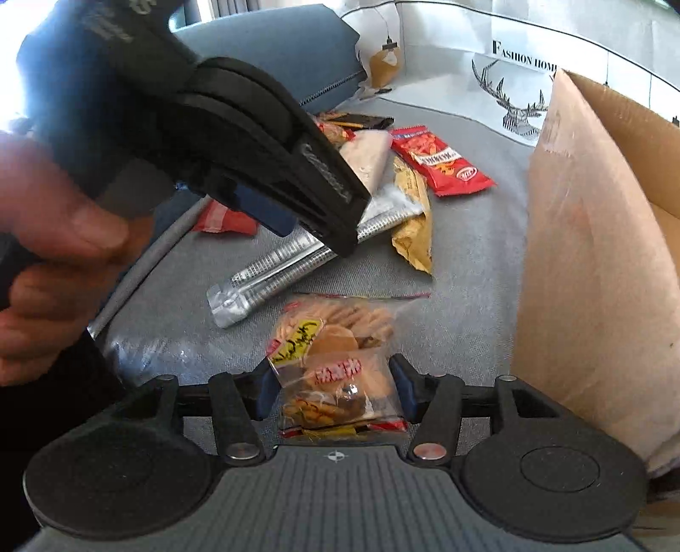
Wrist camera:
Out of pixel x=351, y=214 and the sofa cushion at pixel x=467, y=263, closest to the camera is pixel x=351, y=214.
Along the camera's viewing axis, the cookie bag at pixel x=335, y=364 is 110 millimeters out.
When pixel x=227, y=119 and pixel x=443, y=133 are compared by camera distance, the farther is pixel x=443, y=133.
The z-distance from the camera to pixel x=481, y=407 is 82 millimeters.
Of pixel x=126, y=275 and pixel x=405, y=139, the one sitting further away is pixel x=405, y=139.
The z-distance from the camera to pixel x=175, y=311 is 206 millimeters.
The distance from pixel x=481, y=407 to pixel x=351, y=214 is 87 millimeters.
